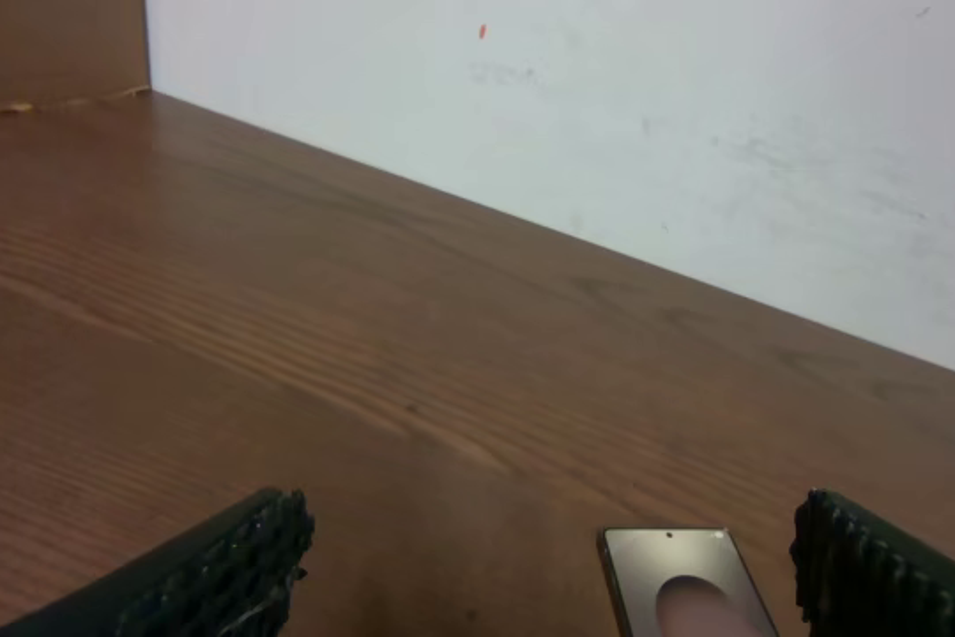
### Give the lateral move that would center the gripper on the phone. Give it in cm. Leave out the unit. Count left as positive.
-6.2

### Need depth of the phone from the camera. Give it in cm. Leave out the unit.
28.0

### Seen from my wrist camera, is the phone above or below my line, and how far? Give it in cm. Leave out the unit. Use signs: + is down.
16.7

